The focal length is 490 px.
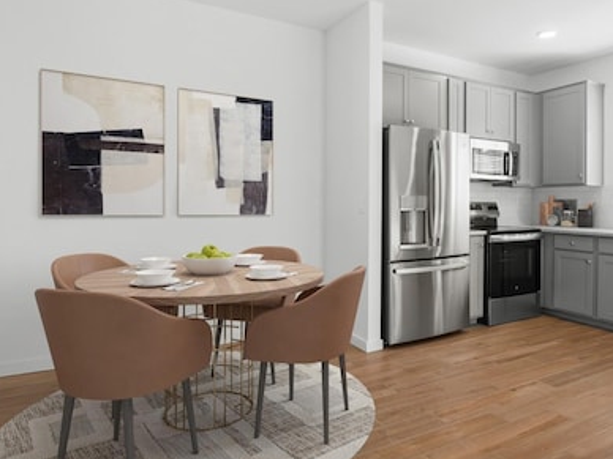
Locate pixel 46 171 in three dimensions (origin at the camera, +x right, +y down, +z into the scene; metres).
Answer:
(-1.76, -0.40, 3.63)

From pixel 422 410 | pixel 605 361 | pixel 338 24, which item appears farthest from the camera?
pixel 338 24

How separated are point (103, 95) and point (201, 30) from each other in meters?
0.95

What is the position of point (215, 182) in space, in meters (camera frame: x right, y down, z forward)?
(-0.72, -0.39, 4.16)

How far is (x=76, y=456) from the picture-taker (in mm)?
2390

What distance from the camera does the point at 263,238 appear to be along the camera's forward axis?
14.4 feet

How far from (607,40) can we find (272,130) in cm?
337

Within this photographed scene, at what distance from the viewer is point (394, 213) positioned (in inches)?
158

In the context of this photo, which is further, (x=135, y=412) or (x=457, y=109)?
(x=457, y=109)

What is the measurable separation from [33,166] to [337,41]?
258cm

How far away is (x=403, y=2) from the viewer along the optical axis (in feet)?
13.0

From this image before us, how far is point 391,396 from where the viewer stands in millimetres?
2957

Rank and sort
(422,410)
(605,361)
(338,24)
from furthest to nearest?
(338,24) → (605,361) → (422,410)

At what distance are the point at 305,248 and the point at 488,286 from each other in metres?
1.83

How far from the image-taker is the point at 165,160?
398 centimetres

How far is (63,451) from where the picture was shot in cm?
213

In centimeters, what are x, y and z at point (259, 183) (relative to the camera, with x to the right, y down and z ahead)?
(-38, -39, 432)

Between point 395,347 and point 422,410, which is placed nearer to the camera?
point 422,410

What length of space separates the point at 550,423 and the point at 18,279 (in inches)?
138

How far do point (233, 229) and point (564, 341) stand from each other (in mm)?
3032

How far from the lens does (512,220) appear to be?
220 inches

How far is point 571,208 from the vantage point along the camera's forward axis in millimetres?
5278

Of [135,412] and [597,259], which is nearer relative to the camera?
[135,412]
